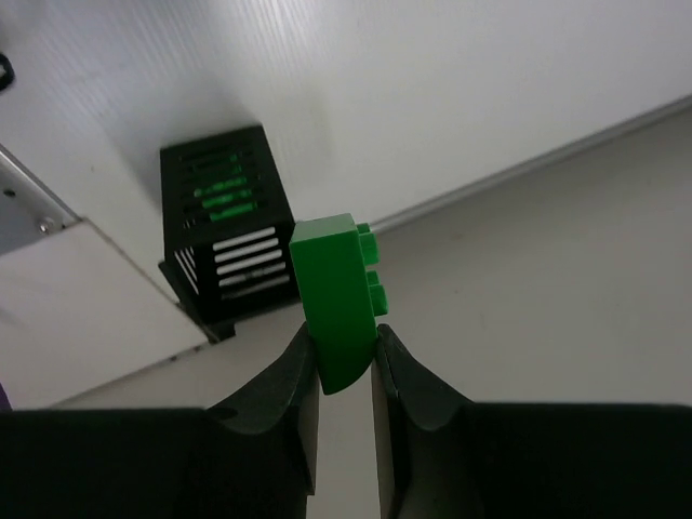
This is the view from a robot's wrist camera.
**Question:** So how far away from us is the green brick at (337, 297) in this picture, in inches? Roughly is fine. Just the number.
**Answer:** 5

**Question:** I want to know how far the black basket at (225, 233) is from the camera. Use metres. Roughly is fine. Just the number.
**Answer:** 0.24

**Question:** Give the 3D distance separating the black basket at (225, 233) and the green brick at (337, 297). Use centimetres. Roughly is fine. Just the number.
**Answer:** 14

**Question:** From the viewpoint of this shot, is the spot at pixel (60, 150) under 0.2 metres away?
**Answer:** No

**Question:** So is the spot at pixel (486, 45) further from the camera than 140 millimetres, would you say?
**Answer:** Yes

